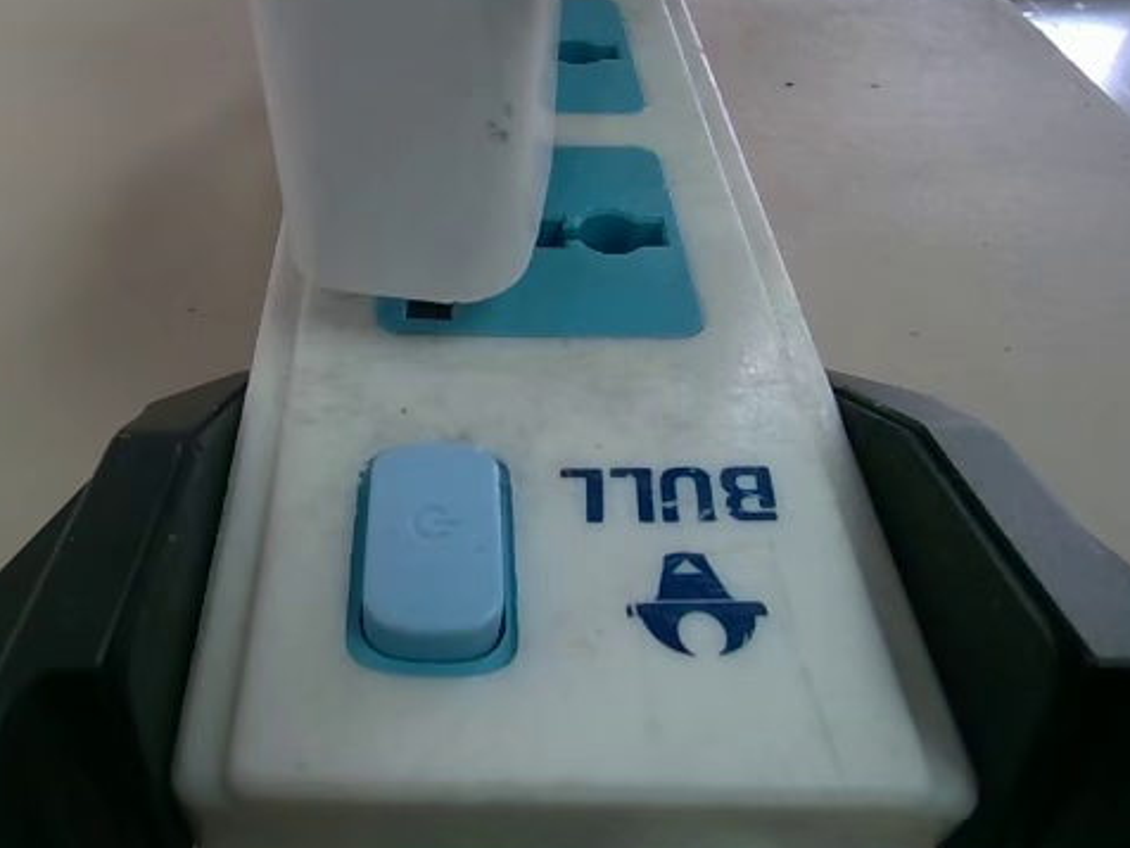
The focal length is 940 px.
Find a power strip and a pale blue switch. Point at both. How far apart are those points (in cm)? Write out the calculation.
Power strip: at (715, 692), depth ≈ 7.0 cm
Pale blue switch: at (437, 538), depth ≈ 7.5 cm
Difference across the image ≈ 2.3 cm
Depth difference = 7.5 − 7.0 = 0.5 cm
Straight-line distance = √(difference across the image² + depth difference²) = √(2.3² + 0.5²) = 2.4 cm
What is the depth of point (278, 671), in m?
0.070
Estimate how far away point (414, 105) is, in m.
0.075
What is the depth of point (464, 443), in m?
0.085
